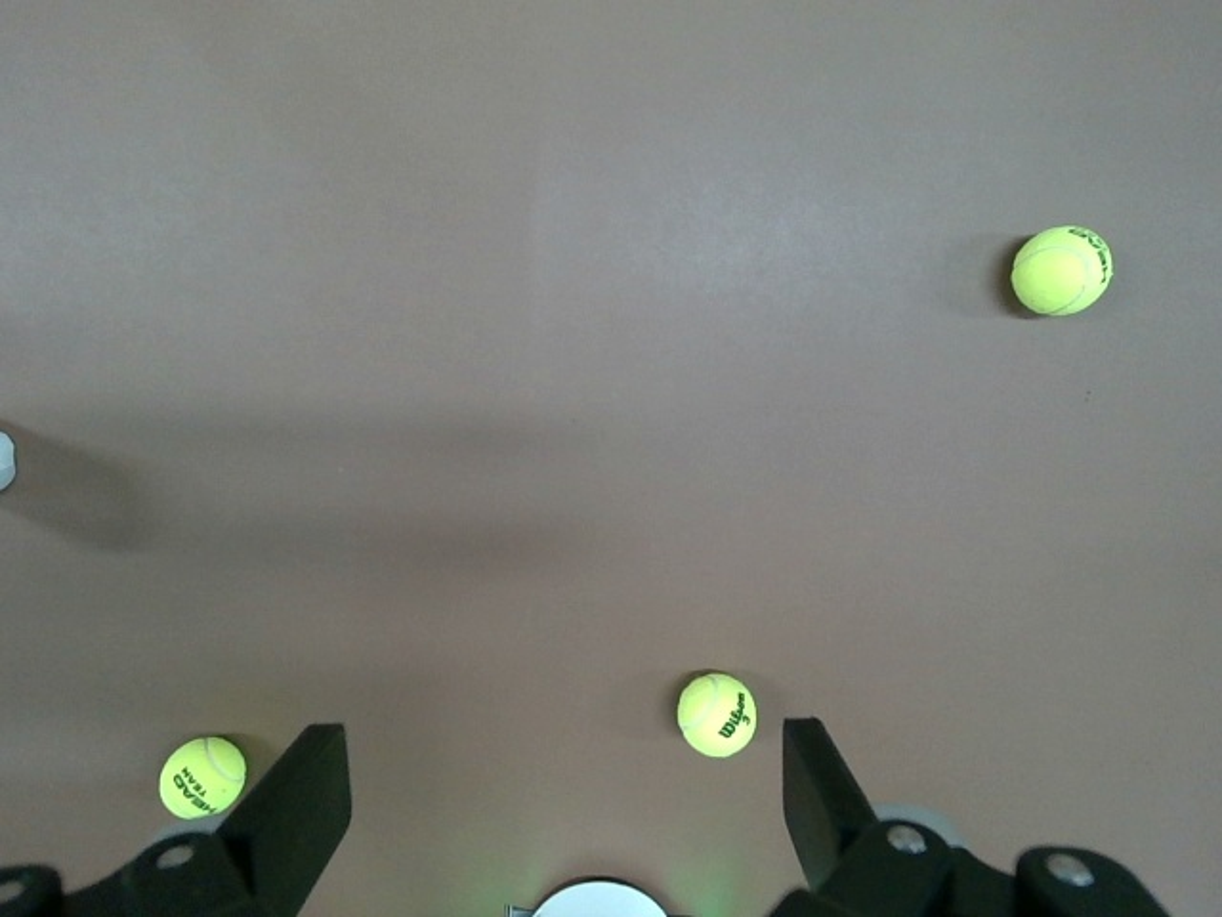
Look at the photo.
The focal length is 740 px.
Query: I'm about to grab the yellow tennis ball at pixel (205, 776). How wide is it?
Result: 6.9 centimetres
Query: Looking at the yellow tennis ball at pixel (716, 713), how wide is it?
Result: 6.5 centimetres
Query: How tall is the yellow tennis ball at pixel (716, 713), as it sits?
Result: 5.5 centimetres
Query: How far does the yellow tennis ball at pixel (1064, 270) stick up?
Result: 5.4 centimetres
